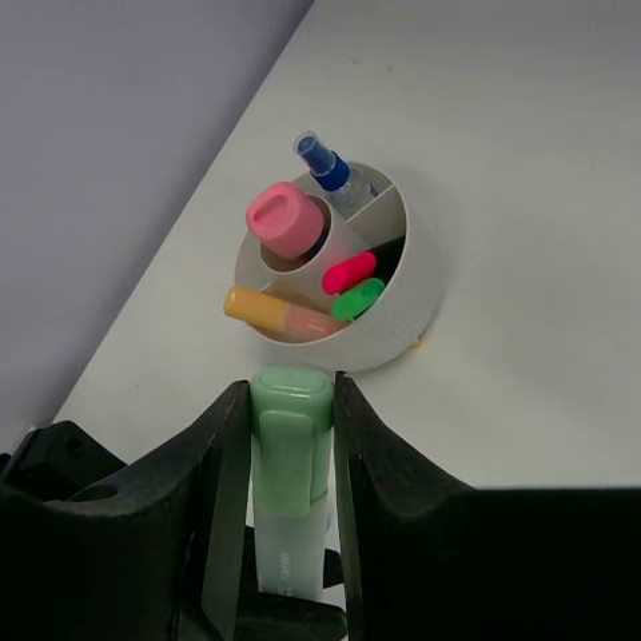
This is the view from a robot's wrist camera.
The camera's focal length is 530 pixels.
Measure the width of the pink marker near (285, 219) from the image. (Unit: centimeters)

~5.3 centimetres

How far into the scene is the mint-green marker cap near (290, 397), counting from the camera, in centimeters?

~13.8 centimetres

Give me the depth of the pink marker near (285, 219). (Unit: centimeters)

~32.7 centimetres

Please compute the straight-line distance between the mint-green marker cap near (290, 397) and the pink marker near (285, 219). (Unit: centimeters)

~20.6 centimetres

